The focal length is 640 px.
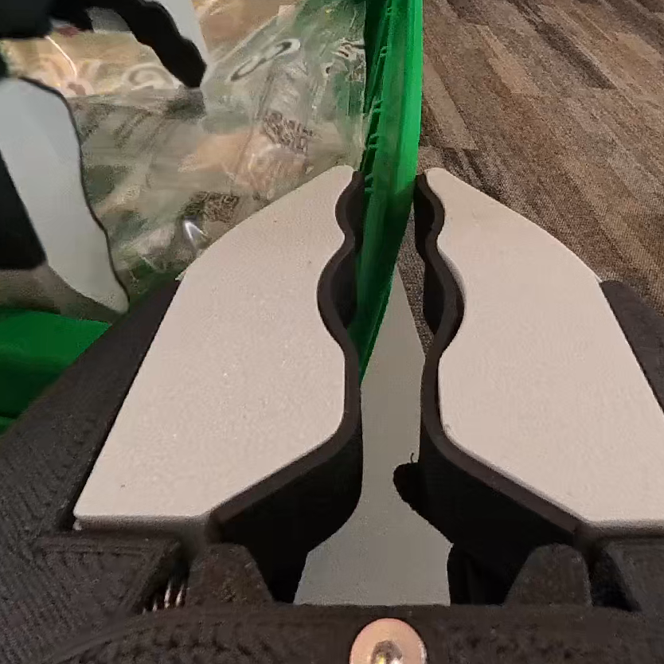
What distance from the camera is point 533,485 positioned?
0.07 meters

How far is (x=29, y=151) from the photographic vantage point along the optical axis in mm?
145

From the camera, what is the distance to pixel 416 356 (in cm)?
27.6

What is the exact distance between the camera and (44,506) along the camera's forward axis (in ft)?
0.24

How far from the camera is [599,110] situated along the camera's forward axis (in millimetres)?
2087

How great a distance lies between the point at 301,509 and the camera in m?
0.07

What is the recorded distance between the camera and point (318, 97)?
24.2cm

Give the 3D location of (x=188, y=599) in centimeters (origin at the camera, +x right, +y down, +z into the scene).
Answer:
(-1.3, 2.4, 6.6)

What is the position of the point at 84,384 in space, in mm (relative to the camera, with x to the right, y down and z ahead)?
(-30, 5, 84)

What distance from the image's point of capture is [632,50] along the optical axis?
8.406ft

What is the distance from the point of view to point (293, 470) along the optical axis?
0.239 feet

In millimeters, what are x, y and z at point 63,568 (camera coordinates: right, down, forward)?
(-24, 21, 68)
